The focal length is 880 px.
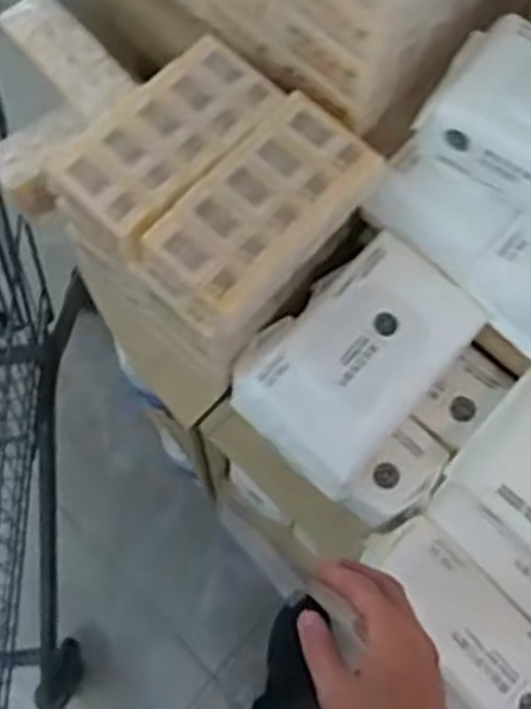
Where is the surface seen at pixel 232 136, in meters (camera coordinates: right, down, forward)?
(-0.025, -0.164, 0.645)

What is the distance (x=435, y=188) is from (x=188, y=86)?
21.3cm

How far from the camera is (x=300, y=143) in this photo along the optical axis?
2.116 ft

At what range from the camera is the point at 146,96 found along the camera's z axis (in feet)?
2.155

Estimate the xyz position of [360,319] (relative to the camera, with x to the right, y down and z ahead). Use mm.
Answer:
(74, -30, 693)

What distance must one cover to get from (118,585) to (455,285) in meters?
1.035

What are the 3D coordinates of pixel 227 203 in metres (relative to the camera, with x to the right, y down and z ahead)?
(-0.028, -0.110, 0.628)

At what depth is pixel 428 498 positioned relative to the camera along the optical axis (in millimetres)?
748

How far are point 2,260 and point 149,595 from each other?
0.720m

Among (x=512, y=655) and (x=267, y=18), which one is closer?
(x=267, y=18)

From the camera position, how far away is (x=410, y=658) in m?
0.578

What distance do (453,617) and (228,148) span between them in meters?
0.397

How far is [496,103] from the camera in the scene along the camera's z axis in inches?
24.42

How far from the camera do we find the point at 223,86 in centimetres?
65.9

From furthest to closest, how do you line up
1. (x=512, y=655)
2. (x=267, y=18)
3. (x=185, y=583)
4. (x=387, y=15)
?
(x=185, y=583) > (x=512, y=655) > (x=267, y=18) > (x=387, y=15)

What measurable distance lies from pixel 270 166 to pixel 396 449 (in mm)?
262

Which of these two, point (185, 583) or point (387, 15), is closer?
point (387, 15)

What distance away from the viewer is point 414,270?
0.709 metres

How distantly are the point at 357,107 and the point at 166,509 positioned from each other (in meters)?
1.045

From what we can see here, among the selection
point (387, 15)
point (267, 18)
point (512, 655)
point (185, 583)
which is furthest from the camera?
point (185, 583)

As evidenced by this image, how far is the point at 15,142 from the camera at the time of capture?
2.710 ft

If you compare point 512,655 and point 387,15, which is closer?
point 387,15

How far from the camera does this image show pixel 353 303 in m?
0.696
